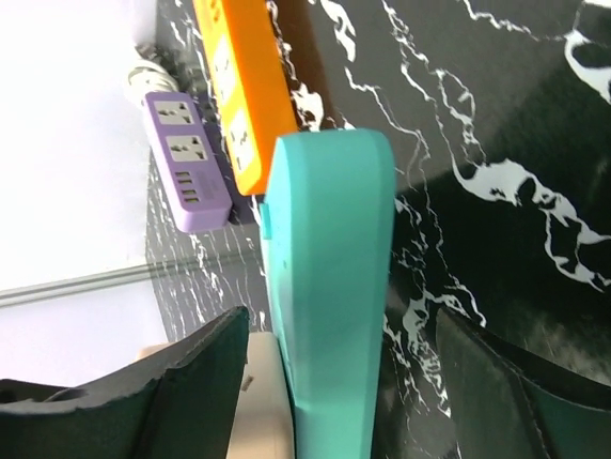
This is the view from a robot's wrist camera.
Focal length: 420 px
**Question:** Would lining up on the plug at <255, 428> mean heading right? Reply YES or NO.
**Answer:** NO

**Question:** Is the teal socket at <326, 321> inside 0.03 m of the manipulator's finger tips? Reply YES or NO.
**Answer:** YES

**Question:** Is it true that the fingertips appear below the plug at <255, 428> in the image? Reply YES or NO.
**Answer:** NO

